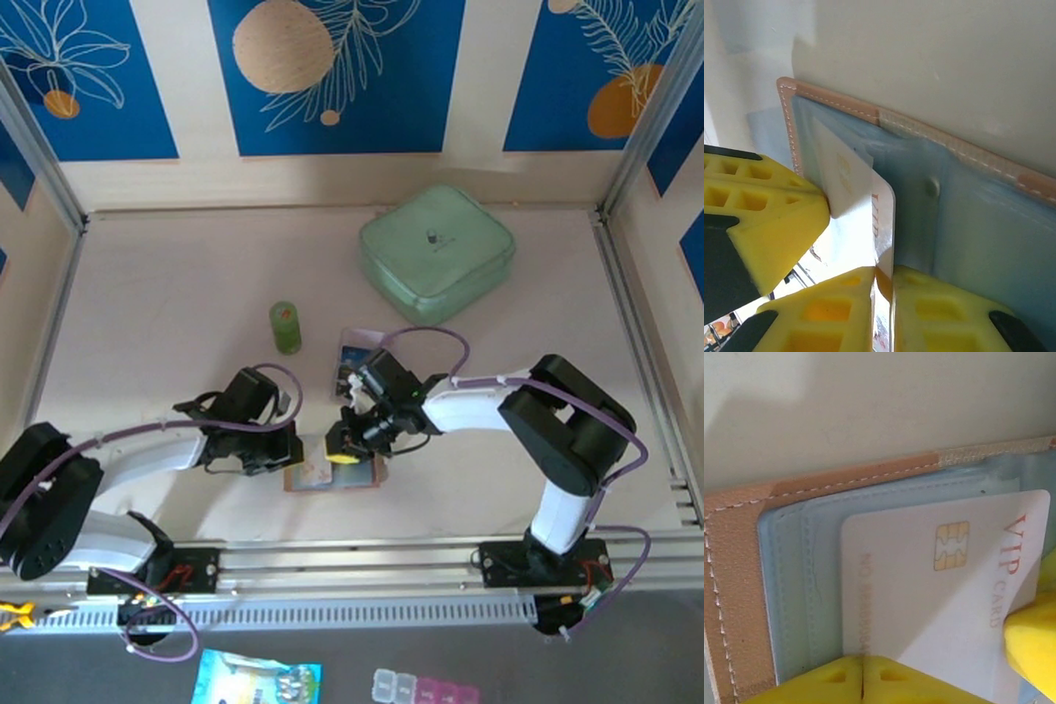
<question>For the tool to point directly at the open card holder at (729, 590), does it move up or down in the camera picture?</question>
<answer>up</answer>
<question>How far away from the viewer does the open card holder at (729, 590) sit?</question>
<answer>0.073 meters</answer>
